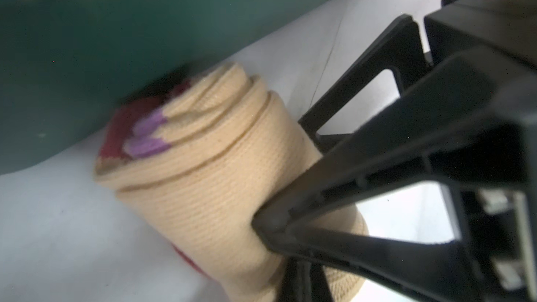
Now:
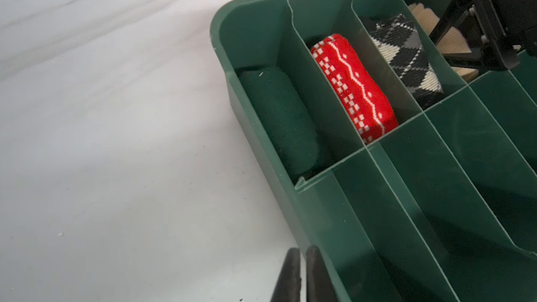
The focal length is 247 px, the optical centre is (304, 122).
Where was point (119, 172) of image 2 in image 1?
out of view
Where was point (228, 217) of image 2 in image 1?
out of view
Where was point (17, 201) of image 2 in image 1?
out of view
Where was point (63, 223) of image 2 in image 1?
out of view
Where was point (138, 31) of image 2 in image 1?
out of view
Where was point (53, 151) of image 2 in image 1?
out of view
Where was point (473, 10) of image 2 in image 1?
moved
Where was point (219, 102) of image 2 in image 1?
out of view
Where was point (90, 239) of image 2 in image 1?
out of view
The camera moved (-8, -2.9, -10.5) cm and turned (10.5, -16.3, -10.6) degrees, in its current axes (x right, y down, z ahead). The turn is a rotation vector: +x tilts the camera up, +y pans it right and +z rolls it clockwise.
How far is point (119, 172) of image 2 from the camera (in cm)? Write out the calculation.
In image 1: out of view, so can't triangulate
Estimated depth ≈ 18.4 cm
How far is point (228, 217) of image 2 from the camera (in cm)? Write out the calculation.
In image 1: out of view, so can't triangulate
Estimated depth ≈ 19.1 cm
